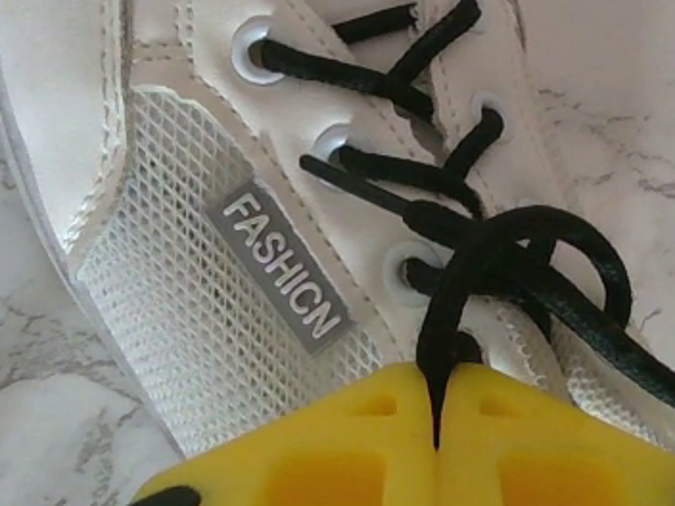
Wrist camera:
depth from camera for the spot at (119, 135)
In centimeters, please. Roughly 11.1 cm.
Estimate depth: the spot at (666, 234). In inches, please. About 8.3 in.
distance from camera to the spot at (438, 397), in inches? The depth is 3.4 in.
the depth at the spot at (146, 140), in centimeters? The spot at (146, 140) sits about 11.1 cm away.
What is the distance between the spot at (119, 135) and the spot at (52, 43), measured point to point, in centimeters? Estimated: 1.8 cm.
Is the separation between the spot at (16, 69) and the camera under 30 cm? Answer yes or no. yes
